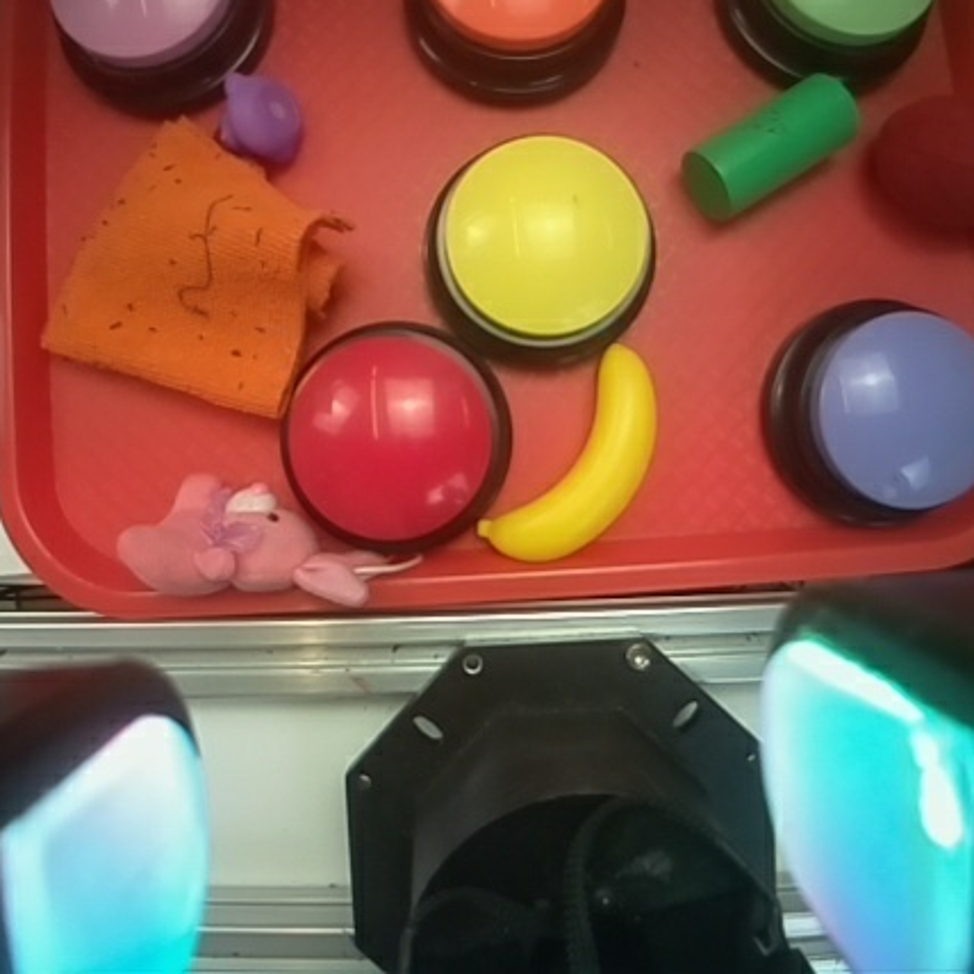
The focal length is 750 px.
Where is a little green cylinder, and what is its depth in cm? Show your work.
Position in the image: (772, 149)
Opposite edges: (692, 197), (852, 97)
Size in the image = √((852 - 692)² + (197 - 97)²) = 189 px
Actual size ≈ 7.0 cm
Depth = focal length · actual size / size in the image = 750 · 7.0 / 189 = 27.8 cm
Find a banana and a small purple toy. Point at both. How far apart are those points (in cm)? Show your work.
Banana: at (579, 469), depth ≈ 28.2 cm
Small purple toy: at (260, 117), depth ≈ 28.2 cm
Gap across the image ≈ 18.1 cm
Depth gap = 28.2 - 28.2 = 0.0 cm
Total distance = √(gap across the image² + depth gap²) = √(18.1² + 0.0²) = 18.1 cm
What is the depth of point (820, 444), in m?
0.272
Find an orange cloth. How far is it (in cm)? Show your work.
Position in the image: (192, 276)
Opposite edges: (155, 383), (249, 164)
Size in the image = √((249 - 155)² + (383 - 164)²) = 238 px
Actual size ≈ 8.9 cm
Depth = focal length · actual size / size in the image = 750 · 8.9 / 238 = 28.0 cm
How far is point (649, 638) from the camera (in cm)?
28.2
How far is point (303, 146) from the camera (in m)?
0.298
